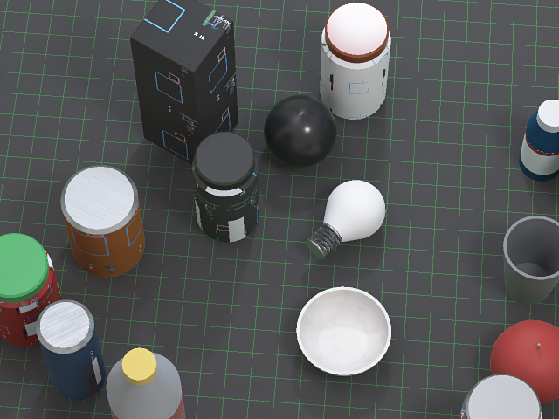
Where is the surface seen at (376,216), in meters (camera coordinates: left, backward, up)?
(-0.096, -1.896, -0.007)

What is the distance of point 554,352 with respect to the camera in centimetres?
180.4

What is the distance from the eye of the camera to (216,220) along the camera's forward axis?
1.885m

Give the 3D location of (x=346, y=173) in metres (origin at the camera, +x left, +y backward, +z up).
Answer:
(-0.068, -1.967, 0.037)

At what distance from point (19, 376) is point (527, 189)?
54.3 centimetres

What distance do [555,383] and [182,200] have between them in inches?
16.69

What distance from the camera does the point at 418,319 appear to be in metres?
1.898

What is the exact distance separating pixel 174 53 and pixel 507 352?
419 millimetres

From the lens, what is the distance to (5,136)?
6.517ft

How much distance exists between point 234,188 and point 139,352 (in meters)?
0.217

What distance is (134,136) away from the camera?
1.986 m

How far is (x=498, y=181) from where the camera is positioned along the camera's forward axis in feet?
6.440

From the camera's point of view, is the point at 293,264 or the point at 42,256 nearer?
the point at 42,256

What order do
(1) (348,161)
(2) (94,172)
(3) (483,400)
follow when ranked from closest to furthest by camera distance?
(3) (483,400) < (2) (94,172) < (1) (348,161)

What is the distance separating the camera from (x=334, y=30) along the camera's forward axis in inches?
74.32

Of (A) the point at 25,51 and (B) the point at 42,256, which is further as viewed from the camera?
(A) the point at 25,51

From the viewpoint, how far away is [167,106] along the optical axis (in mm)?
1884
